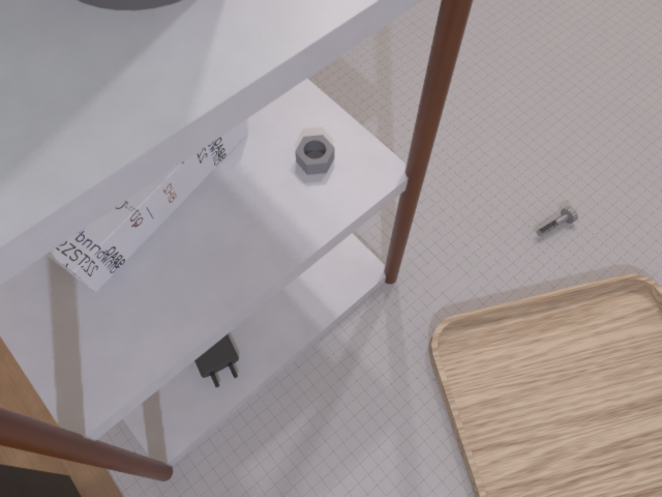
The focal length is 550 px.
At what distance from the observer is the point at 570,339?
1.858 feet

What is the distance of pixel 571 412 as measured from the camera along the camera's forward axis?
534 millimetres

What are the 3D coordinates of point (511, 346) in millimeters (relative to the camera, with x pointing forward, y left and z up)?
(563, -184, -100)

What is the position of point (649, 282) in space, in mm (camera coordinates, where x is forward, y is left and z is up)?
(576, -332, -35)

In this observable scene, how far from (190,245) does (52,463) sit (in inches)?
46.51

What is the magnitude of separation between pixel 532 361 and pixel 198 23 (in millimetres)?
466

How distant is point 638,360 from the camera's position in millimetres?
556

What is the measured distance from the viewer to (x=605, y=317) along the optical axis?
0.576 meters

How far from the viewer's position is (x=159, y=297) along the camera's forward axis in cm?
37.3

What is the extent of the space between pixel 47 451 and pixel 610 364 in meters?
0.505

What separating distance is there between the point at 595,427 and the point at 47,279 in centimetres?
49.5

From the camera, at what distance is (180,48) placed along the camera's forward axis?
22.1cm

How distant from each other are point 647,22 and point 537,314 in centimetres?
48.4

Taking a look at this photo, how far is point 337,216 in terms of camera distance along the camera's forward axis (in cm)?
40.0

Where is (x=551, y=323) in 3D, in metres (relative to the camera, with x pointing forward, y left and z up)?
(0.573, -0.230, -0.078)

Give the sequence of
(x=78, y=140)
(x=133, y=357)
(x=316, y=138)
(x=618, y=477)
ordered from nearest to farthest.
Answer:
(x=78, y=140), (x=133, y=357), (x=316, y=138), (x=618, y=477)

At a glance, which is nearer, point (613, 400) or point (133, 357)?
point (133, 357)

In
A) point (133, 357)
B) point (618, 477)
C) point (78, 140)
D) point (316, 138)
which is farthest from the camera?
point (618, 477)

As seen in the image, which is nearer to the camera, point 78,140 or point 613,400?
point 78,140

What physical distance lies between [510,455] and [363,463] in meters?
0.138

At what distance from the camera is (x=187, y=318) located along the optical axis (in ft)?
1.202

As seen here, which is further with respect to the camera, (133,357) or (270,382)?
(270,382)

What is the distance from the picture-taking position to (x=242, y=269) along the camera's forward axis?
38.2cm
